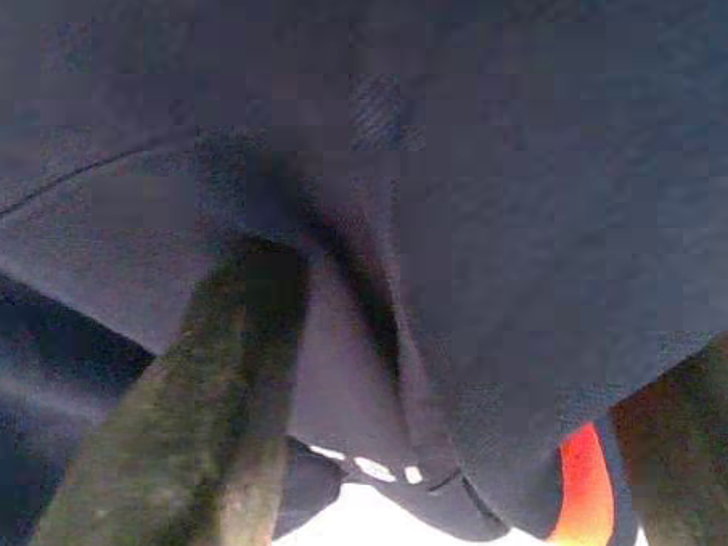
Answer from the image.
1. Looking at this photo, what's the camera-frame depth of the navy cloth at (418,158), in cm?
Close to 6.7 centimetres.
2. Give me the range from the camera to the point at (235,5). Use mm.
It's roughly 62 millimetres from the lens.
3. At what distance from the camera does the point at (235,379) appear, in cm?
That's 6.5 centimetres.
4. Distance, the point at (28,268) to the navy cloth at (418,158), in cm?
7.0 centimetres or so.
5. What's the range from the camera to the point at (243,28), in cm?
Roughly 6.4 centimetres.
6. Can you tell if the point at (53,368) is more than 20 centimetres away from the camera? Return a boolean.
False
